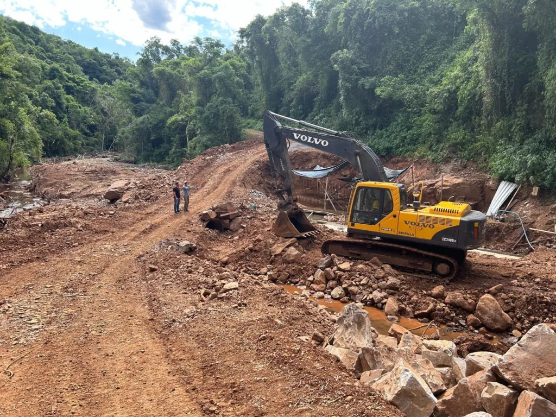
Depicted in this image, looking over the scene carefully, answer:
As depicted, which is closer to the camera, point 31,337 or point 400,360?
point 400,360

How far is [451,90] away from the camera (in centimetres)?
1888

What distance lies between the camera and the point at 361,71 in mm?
24922

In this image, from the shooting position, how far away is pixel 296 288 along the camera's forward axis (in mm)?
9438

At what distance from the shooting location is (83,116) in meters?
49.8

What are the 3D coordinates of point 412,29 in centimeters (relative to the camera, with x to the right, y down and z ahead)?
(955, -1271, 2567)

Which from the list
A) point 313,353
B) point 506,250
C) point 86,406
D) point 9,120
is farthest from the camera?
point 9,120

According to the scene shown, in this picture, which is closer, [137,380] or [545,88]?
[137,380]

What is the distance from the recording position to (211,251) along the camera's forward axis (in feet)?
37.0

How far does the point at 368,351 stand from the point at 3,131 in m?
25.2

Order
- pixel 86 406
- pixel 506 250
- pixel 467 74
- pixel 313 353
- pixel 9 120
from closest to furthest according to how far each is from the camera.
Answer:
pixel 86 406 → pixel 313 353 → pixel 506 250 → pixel 467 74 → pixel 9 120

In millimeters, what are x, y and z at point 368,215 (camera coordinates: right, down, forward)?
(2415, 180, 9594)

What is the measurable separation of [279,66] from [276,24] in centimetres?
425

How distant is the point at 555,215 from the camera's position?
39.9 feet

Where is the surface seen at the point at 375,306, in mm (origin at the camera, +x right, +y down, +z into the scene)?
(2268, 2281, 8406)

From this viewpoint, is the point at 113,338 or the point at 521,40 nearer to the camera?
the point at 113,338

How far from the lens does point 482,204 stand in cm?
1548

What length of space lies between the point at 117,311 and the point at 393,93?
2102 cm

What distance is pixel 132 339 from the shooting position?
5.64 metres

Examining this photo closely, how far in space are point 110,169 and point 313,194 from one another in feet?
54.7

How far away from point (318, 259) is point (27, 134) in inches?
869

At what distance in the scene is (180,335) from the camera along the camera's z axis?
5723 millimetres

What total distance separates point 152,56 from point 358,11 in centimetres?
3401
